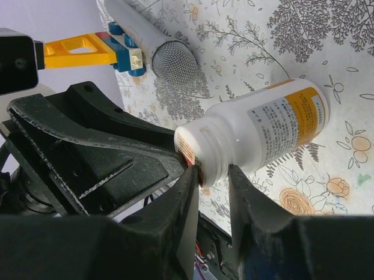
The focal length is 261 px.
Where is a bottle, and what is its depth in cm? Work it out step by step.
Position in the image: (265, 126)
Edge pixels: (240, 96), (264, 165)
Size in the image = √((264 - 240)² + (165 - 96)²) = 73 px
Physical size ≈ 4.6 cm
Distance = focal length · physical size / size in the image = 261 · 4.6 / 73 = 16.4 cm
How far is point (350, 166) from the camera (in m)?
0.191
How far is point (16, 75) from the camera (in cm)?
19.6
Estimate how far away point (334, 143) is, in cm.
19.5
